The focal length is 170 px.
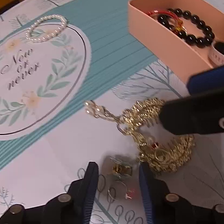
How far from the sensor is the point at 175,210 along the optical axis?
0.06 metres

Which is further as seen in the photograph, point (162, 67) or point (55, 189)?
point (162, 67)

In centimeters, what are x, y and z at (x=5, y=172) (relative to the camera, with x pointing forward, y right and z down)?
(14.1, -11.3, 6.1)

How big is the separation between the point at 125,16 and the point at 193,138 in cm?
21.0

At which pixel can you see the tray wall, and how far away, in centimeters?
(164,37), 15.9 centimeters

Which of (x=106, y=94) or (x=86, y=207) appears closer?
(x=86, y=207)

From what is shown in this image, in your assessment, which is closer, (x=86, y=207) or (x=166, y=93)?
(x=86, y=207)

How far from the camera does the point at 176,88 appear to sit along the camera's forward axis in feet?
0.56

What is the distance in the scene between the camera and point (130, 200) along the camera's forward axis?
0.414 feet

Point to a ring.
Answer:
(120, 191)

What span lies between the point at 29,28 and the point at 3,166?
0.23m

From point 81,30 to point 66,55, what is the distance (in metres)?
0.06

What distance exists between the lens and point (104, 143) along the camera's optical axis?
0.491 ft

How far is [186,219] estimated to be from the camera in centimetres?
5.7

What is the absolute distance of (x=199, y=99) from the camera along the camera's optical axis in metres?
0.07

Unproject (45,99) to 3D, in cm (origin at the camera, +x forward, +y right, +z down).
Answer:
(17.4, -7.4, -1.5)

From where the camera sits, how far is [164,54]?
0.578 ft

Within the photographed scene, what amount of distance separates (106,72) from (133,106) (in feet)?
0.17

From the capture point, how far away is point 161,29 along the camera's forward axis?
0.15 metres
